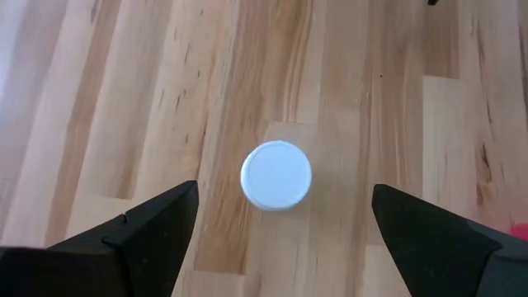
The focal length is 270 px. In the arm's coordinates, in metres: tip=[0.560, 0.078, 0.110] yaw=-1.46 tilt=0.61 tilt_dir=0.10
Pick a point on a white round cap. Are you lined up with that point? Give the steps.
White round cap: at (276, 175)
Going straight down, the gripper lands at: (285, 202)
Error right in the picture ≈ -0.005 m
Error up in the picture ≈ 0.014 m
Picture right, in the arm's axes = (cos(yaw), sin(yaw)) = (cos(-1.46), sin(-1.46)) = (0.111, -0.994)
Picture up, in the arm's axes = (-sin(yaw), cos(yaw)) = (0.994, 0.111)
Move = error right × picture right + error up × picture up = -0.005 × (0.111, -0.994) + 0.014 × (0.994, 0.111) = (0.013, 0.007) m
Goal = tip + move = (0.560, 0.078) + (0.013, 0.007) = (0.573, 0.085) m
Length of the move = √(0.013² + 0.007²) = 0.015 m
Lined up (within 0.02 m)? 0.015 < 0.02, so yes
